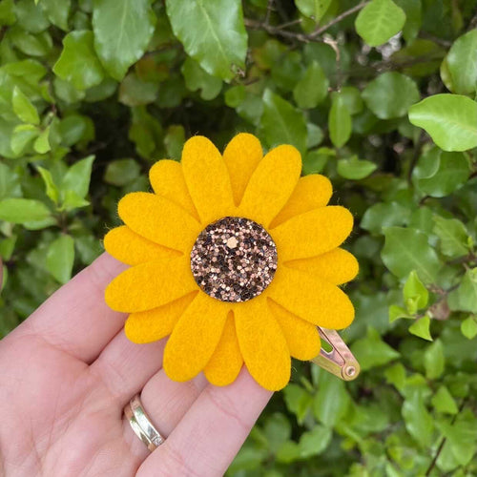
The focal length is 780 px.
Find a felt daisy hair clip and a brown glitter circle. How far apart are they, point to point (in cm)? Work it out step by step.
Felt daisy hair clip: pixel (236, 263), depth ≈ 24.0 cm
Brown glitter circle: pixel (234, 259), depth ≈ 24.0 cm
Offset across the image ≈ 0.1 cm
Depth offset = 24.0 - 24.0 = 0.0 cm
Total distance = sqrt(offset across the image^2 + depth offset^2) = sqrt(0.1^2 + 0.0^2) = 0.1 cm
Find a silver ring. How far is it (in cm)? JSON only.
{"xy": [142, 424], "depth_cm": 29.1}
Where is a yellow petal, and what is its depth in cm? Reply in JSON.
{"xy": [262, 343], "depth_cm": 24.5}
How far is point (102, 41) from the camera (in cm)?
26.2
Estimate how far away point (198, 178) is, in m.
0.249
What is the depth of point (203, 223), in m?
0.249
